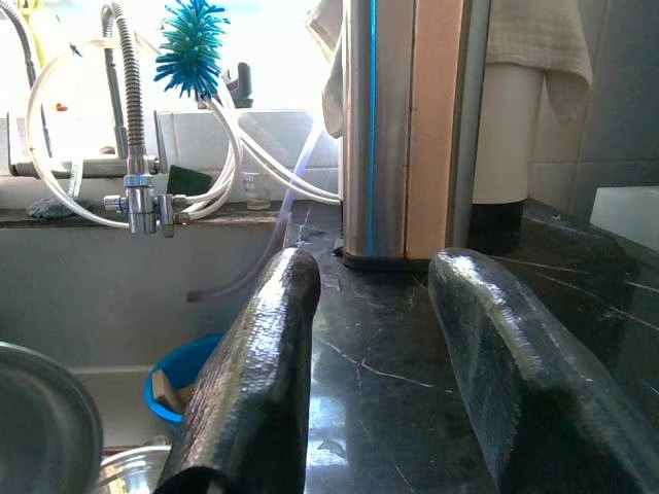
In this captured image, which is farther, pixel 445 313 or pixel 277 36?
pixel 277 36

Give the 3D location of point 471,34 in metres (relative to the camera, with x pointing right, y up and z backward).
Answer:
(0.102, 0.148, -0.292)

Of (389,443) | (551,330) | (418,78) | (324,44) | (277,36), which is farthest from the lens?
(277,36)

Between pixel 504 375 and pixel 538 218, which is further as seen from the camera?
pixel 538 218

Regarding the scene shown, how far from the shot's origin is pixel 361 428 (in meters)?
0.183

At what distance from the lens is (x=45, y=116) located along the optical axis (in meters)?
0.507

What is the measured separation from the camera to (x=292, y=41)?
54.0cm

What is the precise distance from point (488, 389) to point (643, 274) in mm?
340

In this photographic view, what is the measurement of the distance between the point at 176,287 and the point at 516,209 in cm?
43.5

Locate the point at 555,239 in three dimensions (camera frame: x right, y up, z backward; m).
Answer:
(0.226, 0.002, -0.408)

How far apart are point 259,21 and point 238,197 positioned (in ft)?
0.757

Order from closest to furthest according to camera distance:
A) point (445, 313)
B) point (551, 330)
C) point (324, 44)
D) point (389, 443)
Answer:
point (551, 330), point (445, 313), point (389, 443), point (324, 44)

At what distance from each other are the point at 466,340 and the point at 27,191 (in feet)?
2.170

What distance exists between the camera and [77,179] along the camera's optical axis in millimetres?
477

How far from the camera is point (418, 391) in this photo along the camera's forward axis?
0.205m

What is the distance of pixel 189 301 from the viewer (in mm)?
557

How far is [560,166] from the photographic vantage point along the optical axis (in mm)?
589

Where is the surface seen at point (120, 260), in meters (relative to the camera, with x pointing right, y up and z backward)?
(-0.272, -0.026, -0.537)

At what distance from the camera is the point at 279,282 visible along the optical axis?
81mm

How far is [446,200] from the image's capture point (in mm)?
329

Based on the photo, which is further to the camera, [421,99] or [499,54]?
[499,54]

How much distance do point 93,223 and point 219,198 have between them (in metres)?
0.230

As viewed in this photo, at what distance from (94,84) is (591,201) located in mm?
699
